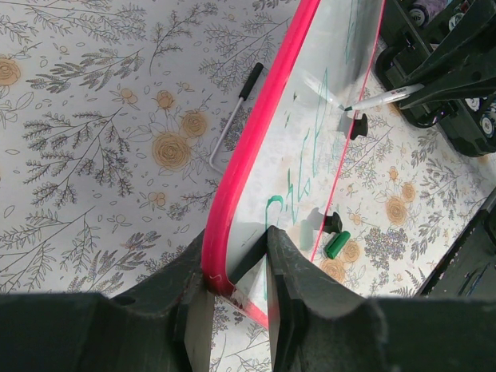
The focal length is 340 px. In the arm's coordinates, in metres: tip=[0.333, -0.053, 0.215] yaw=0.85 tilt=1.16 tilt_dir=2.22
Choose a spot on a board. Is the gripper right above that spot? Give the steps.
Board: at (277, 184)
Going straight down, the gripper lands at: (245, 236)
Error right in the picture ≈ 0.005 m
Error up in the picture ≈ 0.019 m
Picture right, in the arm's axes = (cos(yaw), sin(yaw)) = (cos(0.85), sin(0.85)) = (0.660, 0.751)
Picture up, in the arm's axes = (-sin(yaw), cos(yaw)) = (-0.751, 0.660)
Move = error right × picture right + error up × picture up = 0.005 × (0.660, 0.751) + 0.019 × (-0.751, 0.660) = (-0.011, 0.016) m
Target = tip + move = (0.333, -0.053) + (-0.011, 0.016) = (0.322, -0.037) m
Distance to move = √((-0.011)² + 0.016²) = 0.019 m
Lined up (within 0.02 m)? 0.019 < 0.02, so yes
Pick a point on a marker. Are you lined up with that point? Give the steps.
Marker: at (399, 93)
Going straight down, the gripper lands at: (245, 236)
Error right in the picture ≈ 0.181 m
Error up in the picture ≈ 0.146 m
Picture right, in the arm's axes = (cos(yaw), sin(yaw)) = (cos(0.85), sin(0.85)) = (0.660, 0.751)
Picture up, in the arm's axes = (-sin(yaw), cos(yaw)) = (-0.751, 0.660)
Move = error right × picture right + error up × picture up = 0.181 × (0.660, 0.751) + 0.146 × (-0.751, 0.660) = (0.010, 0.232) m
Target = tip + move = (0.333, -0.053) + (0.010, 0.232) = (0.343, 0.179) m
Distance to move = √(0.010² + 0.232²) = 0.232 m
Lined up (within 0.02 m)? 0.232 ≥ 0.02, so no
